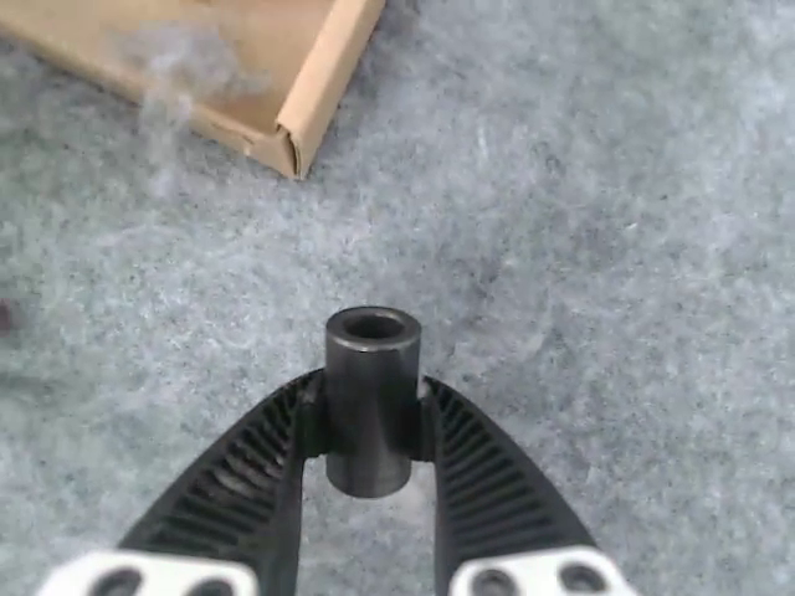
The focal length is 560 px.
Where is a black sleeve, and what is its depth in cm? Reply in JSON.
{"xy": [370, 391], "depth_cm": 11.2}
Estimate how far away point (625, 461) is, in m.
0.16
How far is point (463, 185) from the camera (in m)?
0.16
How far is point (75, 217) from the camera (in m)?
0.14
